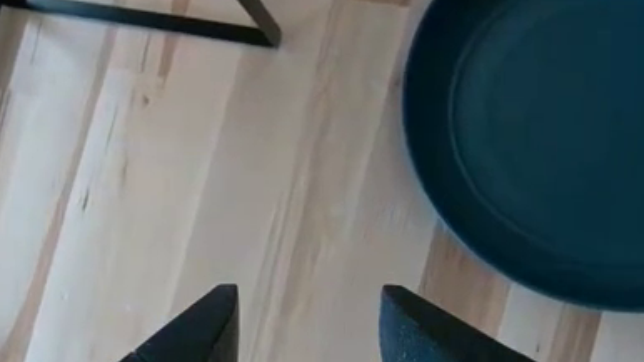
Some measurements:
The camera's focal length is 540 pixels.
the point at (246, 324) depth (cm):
30.7
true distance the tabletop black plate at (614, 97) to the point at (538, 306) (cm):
11.2
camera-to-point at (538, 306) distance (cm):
28.5
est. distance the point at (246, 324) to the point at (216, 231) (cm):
5.8
